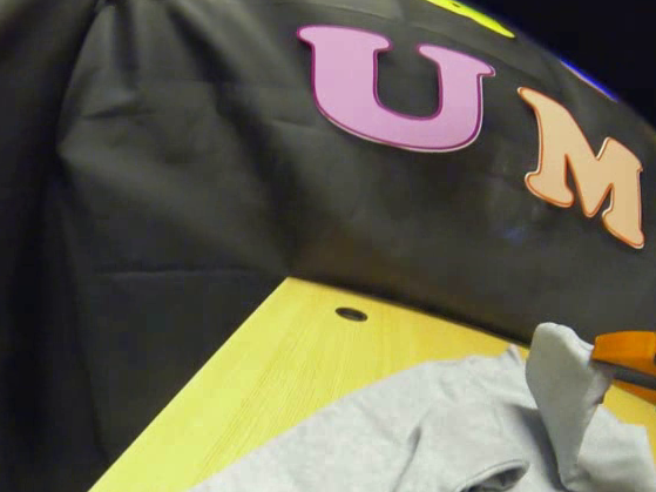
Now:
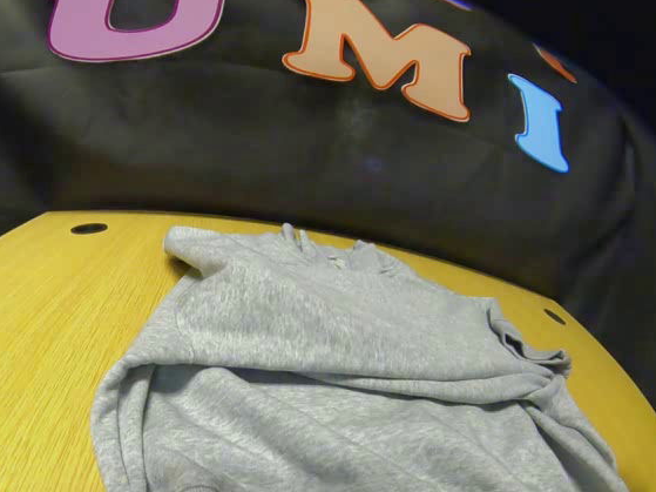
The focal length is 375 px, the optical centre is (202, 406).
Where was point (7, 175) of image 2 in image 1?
[258, 230]
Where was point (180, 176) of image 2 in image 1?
[425, 275]
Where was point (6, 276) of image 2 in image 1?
[325, 356]
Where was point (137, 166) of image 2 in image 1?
[392, 256]
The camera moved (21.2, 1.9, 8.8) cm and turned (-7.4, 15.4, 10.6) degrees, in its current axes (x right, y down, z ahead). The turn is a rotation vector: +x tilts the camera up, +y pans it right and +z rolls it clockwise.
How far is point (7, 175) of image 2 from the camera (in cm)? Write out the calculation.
In image 1: (258, 230)
Lens distortion: too large to triangulate
Estimated depth ≈ 45.3 cm
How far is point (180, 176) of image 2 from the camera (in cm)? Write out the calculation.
In image 1: (425, 275)
Lens distortion: too large to triangulate
Estimated depth ≈ 47.7 cm
